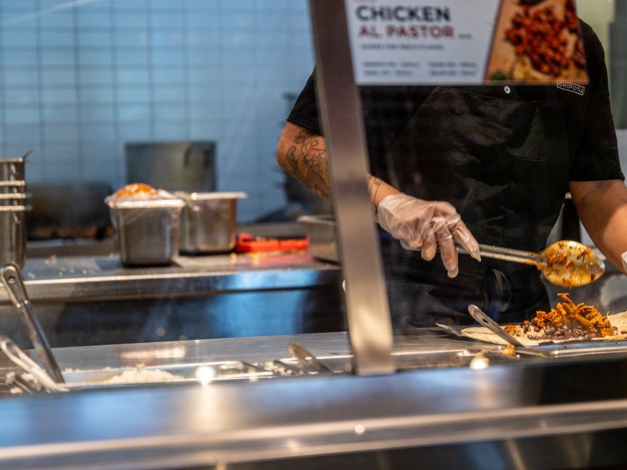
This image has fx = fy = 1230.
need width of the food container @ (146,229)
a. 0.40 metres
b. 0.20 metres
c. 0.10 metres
b
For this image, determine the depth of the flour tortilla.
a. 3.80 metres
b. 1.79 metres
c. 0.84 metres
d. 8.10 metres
b
